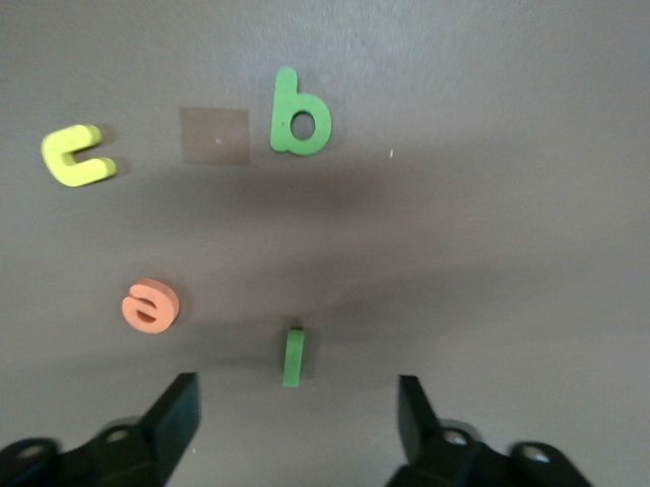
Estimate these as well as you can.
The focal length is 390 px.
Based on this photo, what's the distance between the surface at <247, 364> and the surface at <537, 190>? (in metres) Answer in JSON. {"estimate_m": 0.165}
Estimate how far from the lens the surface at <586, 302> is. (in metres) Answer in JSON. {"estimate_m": 0.191}
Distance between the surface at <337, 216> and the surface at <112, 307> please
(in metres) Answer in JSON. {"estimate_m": 0.124}
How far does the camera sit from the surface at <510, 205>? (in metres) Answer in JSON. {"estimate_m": 0.176}
